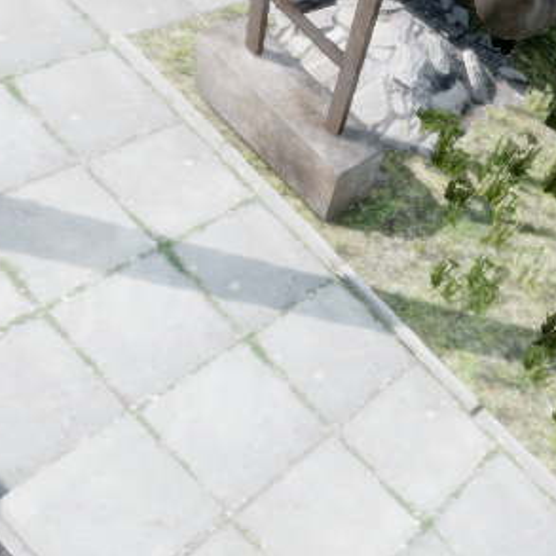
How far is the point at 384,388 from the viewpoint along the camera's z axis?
4760 mm

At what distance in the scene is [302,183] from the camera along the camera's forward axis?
18.4 feet

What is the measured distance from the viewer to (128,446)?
13.8 ft

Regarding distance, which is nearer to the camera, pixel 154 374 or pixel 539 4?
pixel 154 374

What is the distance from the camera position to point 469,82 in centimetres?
695

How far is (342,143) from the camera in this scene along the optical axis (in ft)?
17.6

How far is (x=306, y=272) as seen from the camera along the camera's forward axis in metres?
5.29

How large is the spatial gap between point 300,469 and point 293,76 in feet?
11.0

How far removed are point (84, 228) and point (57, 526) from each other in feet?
7.60

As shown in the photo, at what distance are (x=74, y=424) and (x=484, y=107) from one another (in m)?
5.39

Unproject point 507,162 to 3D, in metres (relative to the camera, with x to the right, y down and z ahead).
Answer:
(2.44, -1.20, 6.39)

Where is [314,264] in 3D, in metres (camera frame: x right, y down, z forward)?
(0.34, -0.09, 5.35)

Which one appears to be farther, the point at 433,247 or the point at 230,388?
the point at 433,247

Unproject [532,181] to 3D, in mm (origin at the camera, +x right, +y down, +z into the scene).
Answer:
(2756, -1037, 6454)

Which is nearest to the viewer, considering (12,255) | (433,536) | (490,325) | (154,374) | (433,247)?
(433,536)

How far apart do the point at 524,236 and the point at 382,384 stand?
2415mm

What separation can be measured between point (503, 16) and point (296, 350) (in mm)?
3590

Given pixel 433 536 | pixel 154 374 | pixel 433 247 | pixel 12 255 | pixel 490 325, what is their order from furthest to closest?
1. pixel 433 247
2. pixel 490 325
3. pixel 12 255
4. pixel 154 374
5. pixel 433 536

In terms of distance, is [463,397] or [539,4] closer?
[463,397]

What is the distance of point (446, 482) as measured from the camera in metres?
4.36

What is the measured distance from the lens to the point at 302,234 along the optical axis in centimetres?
542

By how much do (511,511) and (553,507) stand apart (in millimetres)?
389

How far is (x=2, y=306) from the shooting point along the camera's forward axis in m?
4.72
